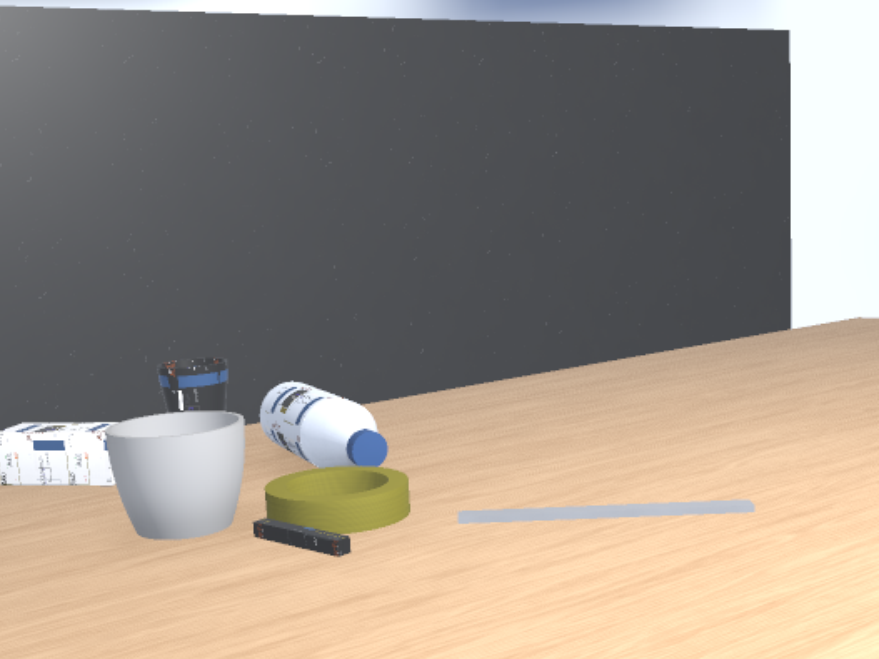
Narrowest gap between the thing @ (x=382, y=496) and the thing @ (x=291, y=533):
0.010 m
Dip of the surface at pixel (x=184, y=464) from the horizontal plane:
84°
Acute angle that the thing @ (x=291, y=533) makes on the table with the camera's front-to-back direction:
49°
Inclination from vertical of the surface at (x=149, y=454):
3°
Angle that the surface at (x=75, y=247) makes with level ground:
90°
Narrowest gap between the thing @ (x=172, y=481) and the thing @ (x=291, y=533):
0.028 m
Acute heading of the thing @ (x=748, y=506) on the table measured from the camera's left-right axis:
1°
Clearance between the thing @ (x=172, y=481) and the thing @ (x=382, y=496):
0.017 m
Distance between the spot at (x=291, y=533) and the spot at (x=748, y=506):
0.307 m
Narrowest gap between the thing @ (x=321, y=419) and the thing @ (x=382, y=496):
0.014 m
